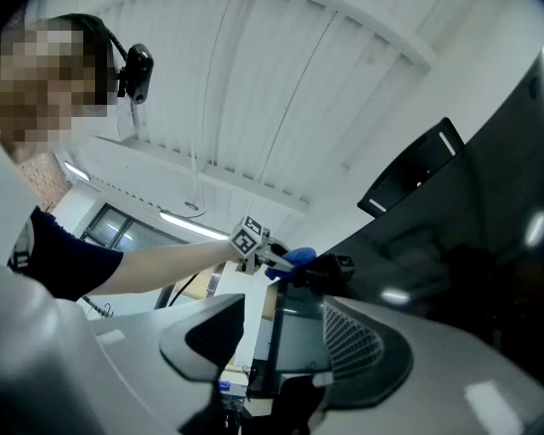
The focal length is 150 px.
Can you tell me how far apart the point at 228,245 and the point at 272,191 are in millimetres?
1380

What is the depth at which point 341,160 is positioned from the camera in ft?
4.25

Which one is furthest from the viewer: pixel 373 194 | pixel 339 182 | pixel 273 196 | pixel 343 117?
pixel 273 196

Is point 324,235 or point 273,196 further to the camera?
point 273,196

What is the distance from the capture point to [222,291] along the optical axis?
2434mm

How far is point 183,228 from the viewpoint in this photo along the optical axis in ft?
9.19

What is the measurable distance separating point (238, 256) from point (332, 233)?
934 millimetres

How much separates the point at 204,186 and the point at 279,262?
1957mm

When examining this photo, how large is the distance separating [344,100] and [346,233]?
101.8cm

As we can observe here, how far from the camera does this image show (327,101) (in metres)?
0.96

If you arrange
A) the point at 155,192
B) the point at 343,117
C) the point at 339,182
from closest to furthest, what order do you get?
the point at 343,117, the point at 339,182, the point at 155,192

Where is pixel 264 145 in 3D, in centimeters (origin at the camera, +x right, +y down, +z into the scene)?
(-8.3, -69.7, 138.2)

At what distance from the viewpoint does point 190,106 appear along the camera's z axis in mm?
1186

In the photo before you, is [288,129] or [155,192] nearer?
[288,129]

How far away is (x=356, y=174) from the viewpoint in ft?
3.56

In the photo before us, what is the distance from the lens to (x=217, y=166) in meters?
1.67

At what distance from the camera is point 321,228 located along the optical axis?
1.35m

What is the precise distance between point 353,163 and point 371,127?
1.132 ft

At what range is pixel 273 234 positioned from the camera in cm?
248.2

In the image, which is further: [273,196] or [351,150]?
[273,196]

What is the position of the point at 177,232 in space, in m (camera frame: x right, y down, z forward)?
(-1.943, 0.289, 2.855)

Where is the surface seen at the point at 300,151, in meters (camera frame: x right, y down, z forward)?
(0.263, -0.631, 1.344)

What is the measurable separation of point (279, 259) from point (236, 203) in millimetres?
1833
